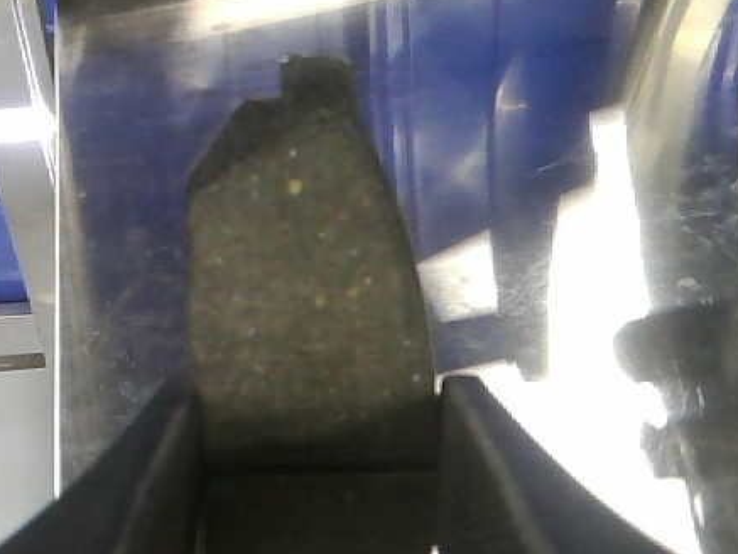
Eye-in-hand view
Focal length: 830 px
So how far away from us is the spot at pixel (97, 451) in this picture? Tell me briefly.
13.5 in or so.
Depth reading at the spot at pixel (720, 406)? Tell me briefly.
Roughly 15.8 in from the viewpoint.
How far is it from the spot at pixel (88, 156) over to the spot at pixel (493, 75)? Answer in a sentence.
It's about 10.8 in.
